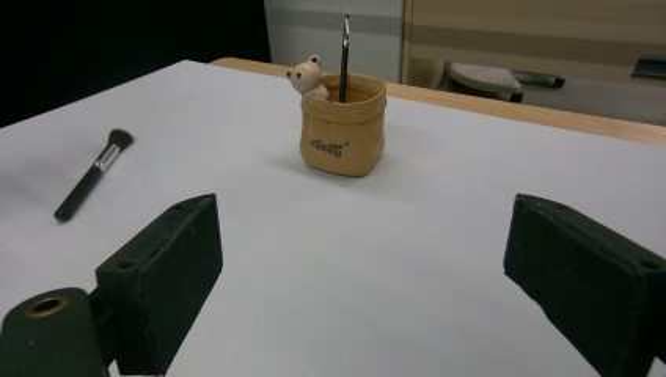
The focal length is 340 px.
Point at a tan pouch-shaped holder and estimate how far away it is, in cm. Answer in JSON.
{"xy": [343, 131], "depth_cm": 29.6}
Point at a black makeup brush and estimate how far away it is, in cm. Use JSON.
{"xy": [90, 178], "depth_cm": 34.3}
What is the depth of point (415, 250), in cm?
25.3
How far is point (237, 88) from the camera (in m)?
0.53
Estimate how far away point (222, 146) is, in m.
0.39
